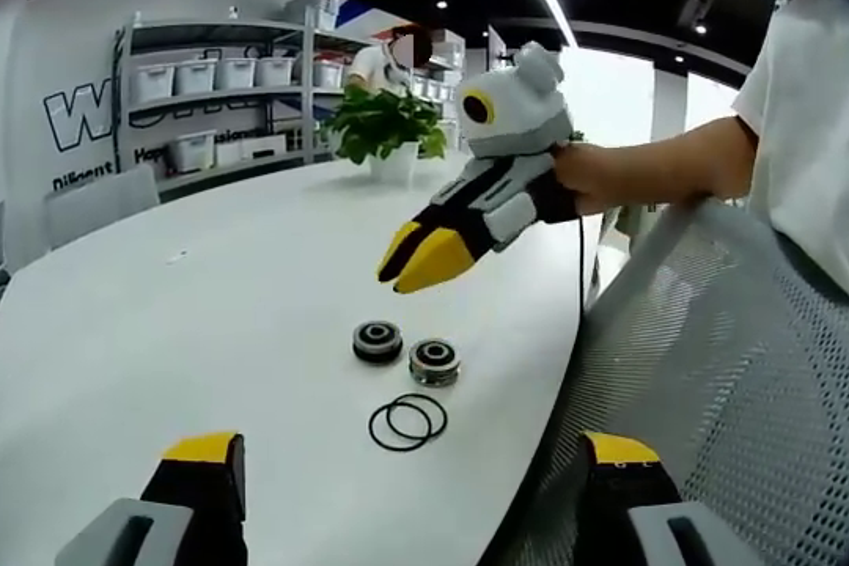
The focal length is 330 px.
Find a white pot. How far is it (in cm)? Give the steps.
Location: (393, 170)
Opposite edges: (371, 164), (414, 164)
Size in pixels = 414 - 371 = 43 px
Physical size ≈ 12.6 cm
Depth = focal length × physical size / size in pixels = 330 × 12.6 / 43 = 96.7 cm
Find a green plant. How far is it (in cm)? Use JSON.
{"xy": [384, 120], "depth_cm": 82.6}
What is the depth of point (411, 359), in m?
0.262
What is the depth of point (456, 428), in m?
0.222
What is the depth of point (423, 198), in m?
0.789
